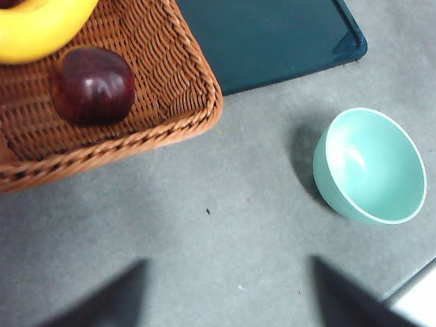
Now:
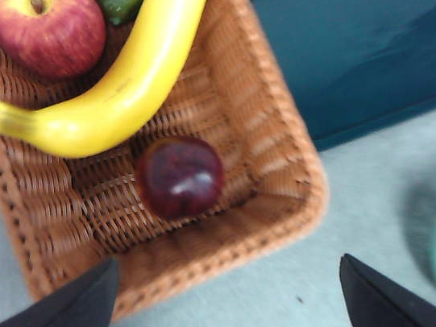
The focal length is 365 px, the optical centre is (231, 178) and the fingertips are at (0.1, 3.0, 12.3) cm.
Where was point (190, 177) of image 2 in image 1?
[103, 72]
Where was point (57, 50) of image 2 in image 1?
out of view
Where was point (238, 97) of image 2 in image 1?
[145, 37]
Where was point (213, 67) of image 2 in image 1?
[123, 17]
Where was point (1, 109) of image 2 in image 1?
out of view
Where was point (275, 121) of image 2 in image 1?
[177, 46]
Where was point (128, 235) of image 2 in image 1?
[44, 146]
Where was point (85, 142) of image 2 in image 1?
[4, 44]
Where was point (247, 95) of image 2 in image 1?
[152, 32]
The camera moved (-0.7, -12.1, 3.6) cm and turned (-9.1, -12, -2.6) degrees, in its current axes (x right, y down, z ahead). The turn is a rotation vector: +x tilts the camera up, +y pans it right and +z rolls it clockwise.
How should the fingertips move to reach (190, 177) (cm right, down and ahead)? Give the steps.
In image 1: (103, 72)
Lens distortion: small
Corrected for the turn = (103, 72) rotated by (9.1, 12, 2.6) degrees = (185, 8)
Disparity in y = 8 - 177 = -169 px
Pixels from centre = 8 - 178 = -170 px
Depth = (focal length * move down - pixels from centre * move ahead) / disparity = (365 * (-12.1) - (-170) * 3.6) / (-169) = (-4416.5 - (-612)) / (-169) = -3804.5 / (-169) = 22.5 cm
Right of the camera = (x - centre x) * depth / focal length = (190 - 231) * 22.5 / 365 = -2.5 cm
Down from the camera = (y - centre y) * depth / focal length = (177 - 178) * 22.5 / 365 = -0.1 cm
From the fingertips = (right, down, depth) - fingertips = (-2.5, -0.1, 22.5) - (0.1, 3.0, 12.3) = (-2.6, -3.1, 10.2) cm
Would the fingertips close on that exact spot? no
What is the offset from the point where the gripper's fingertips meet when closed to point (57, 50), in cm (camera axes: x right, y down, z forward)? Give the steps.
In image 1: out of view, so can't triangulate
Depth ~ 23.0 cm
Right of the camera ~ -10.8 cm
Down from the camera ~ -8.0 cm
From the fingertips = (right, down, depth) - fingertips = (-10.8, -8.0, 23.0) - (0.1, 3.0, 12.3) = (-10.9, -11.0, 10.7) cm
Would the fingertips close on that exact spot? no
